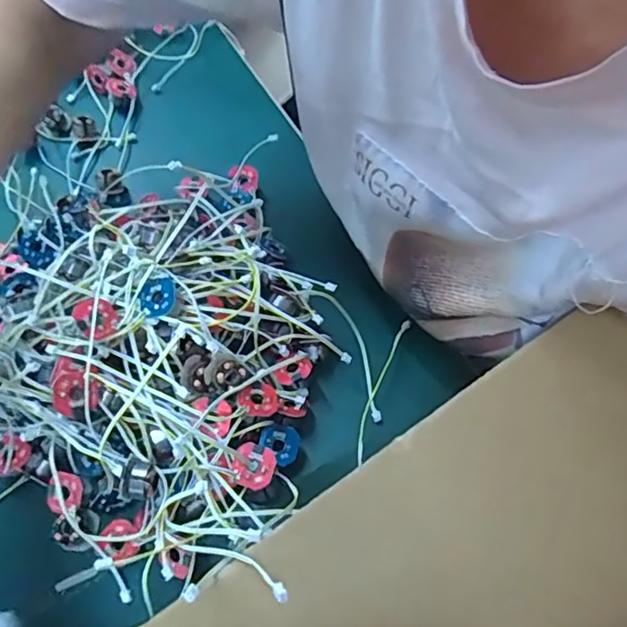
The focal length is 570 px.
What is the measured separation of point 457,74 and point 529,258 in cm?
7.6

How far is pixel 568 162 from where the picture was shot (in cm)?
18.1

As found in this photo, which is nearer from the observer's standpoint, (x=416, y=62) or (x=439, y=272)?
(x=416, y=62)

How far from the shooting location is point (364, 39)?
216 millimetres

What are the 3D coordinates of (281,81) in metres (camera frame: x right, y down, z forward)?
(-0.027, -0.197, 0.492)

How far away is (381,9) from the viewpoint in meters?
0.205

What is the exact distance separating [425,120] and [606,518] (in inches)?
6.63

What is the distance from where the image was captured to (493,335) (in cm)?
26.6

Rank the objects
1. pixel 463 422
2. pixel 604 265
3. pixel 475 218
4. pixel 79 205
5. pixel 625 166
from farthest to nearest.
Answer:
pixel 79 205 → pixel 463 422 → pixel 475 218 → pixel 604 265 → pixel 625 166

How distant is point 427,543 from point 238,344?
0.139 m

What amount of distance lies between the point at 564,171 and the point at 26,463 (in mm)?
269

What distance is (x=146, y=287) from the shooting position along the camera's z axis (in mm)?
268

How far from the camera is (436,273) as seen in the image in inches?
10.31

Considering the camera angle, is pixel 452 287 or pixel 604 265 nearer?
pixel 604 265

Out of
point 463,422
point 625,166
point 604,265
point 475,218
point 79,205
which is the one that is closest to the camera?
point 625,166

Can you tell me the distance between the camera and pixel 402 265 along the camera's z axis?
0.272m

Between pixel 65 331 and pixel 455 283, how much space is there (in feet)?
0.610

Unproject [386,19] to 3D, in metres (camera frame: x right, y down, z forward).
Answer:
(0.026, -0.104, 0.206)

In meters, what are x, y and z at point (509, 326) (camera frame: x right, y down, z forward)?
(0.089, 0.006, 0.260)

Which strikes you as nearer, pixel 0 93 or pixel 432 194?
pixel 432 194

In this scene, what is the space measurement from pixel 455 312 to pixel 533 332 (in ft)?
0.114

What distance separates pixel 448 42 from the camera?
0.597ft

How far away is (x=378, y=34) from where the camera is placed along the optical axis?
21.2cm
